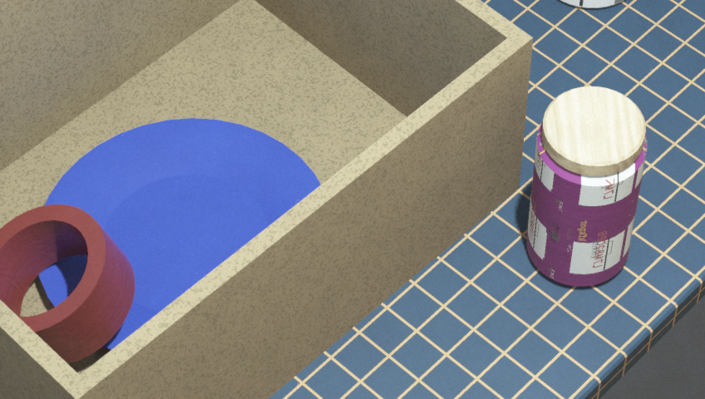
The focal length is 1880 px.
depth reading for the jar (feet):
4.1
